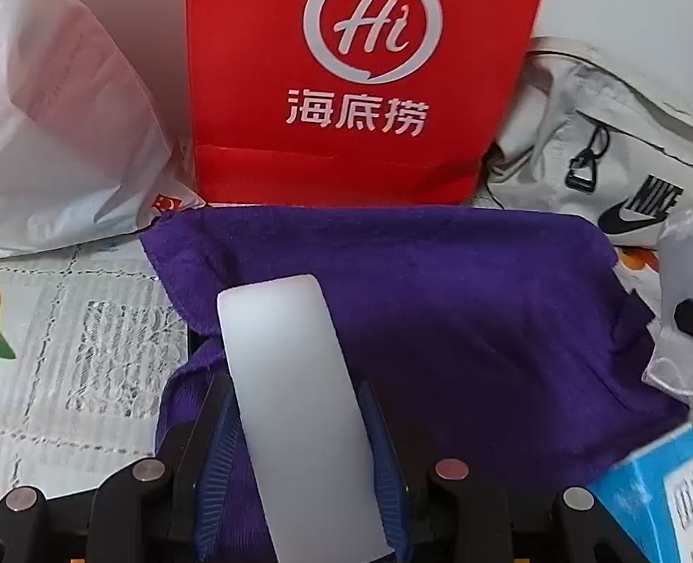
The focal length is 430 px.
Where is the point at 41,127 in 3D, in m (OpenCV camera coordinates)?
(-0.152, -0.079, 0.168)

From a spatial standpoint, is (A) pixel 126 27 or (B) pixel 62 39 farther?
(A) pixel 126 27

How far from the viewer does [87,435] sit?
191mm

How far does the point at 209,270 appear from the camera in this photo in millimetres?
239

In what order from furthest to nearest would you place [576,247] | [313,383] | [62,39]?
[576,247] → [62,39] → [313,383]

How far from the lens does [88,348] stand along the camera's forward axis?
22.3 cm

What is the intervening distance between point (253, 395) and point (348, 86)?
8.65 inches

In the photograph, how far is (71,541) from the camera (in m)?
0.056

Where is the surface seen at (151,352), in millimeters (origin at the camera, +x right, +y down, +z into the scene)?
(-114, 42, 232)

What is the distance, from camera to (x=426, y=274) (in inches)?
12.24

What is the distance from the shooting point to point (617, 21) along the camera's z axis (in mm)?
354

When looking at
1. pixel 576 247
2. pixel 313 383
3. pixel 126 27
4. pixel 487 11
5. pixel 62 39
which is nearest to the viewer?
pixel 313 383

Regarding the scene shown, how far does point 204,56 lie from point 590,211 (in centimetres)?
34.9

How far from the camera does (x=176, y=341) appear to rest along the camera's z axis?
0.240 m

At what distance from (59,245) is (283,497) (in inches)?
9.32

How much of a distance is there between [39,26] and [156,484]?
0.207m

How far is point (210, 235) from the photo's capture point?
0.257 metres

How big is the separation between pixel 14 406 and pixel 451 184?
34.8 centimetres

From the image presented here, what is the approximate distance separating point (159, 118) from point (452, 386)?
0.894 ft

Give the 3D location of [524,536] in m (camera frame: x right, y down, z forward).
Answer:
(0.034, 0.046, 0.065)

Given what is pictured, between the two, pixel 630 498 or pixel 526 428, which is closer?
pixel 630 498

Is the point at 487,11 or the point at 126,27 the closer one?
the point at 487,11

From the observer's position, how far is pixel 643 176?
33.1 cm
